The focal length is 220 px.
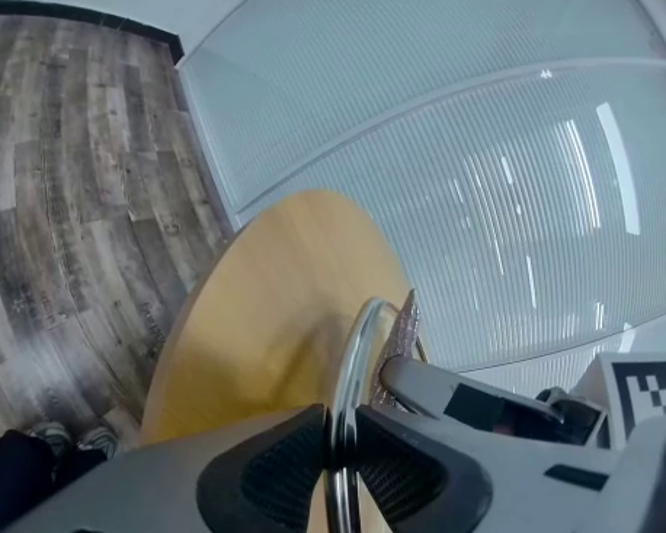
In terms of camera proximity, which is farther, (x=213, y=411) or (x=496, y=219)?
(x=496, y=219)

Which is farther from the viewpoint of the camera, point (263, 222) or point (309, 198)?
point (309, 198)

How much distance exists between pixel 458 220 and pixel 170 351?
0.852 meters

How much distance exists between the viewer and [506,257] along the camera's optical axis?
67.7 centimetres

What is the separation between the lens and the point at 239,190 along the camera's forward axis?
3.322 feet

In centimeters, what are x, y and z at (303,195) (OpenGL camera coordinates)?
(-3.5, 8.4, -25.9)

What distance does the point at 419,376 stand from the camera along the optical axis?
0.388ft

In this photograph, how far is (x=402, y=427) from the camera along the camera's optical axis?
0.218 ft

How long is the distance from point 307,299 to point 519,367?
1.022 meters

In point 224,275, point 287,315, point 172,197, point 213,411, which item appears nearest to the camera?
point 213,411

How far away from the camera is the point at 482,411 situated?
82 mm

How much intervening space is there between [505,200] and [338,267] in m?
0.733

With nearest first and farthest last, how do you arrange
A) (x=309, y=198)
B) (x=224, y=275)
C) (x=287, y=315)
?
1. (x=224, y=275)
2. (x=287, y=315)
3. (x=309, y=198)

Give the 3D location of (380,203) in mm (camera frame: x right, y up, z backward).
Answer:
(176, 240, -815)

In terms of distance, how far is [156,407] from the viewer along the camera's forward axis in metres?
0.070

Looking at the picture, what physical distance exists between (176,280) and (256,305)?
783 millimetres

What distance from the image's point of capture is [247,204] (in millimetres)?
1014

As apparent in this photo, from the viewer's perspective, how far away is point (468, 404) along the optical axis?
0.088m

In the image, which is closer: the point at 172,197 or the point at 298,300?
the point at 298,300

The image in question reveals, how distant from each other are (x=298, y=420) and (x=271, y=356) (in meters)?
0.069

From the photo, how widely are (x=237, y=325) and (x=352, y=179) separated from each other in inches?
31.91

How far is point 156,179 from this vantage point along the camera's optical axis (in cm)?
75.7

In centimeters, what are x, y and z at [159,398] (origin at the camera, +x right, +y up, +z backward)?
(-8.0, -5.6, -7.2)
